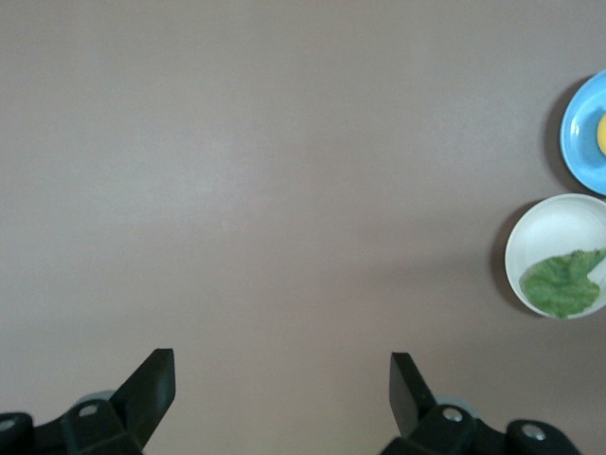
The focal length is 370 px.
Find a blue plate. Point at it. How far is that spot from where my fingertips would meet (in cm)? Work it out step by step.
Where the fingertips would meet: pixel (282, 370), depth ~ 16.4 cm
Blue plate: pixel (583, 156), depth ~ 57.2 cm
Forward = object depth - fingertip depth = 57.2 - 16.4 = 40.8 cm
Right of the fingertips ~ 44.7 cm
Down from the fingertips ~ -18.0 cm
Straight-line distance = sqrt(forward**2 + right**2 + down**2) = sqrt(40.8**2 + 44.7**2 + (-18.0)**2) = 63.1 cm
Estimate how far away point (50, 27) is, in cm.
57.7
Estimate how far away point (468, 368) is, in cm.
62.3
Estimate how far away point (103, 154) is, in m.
0.596
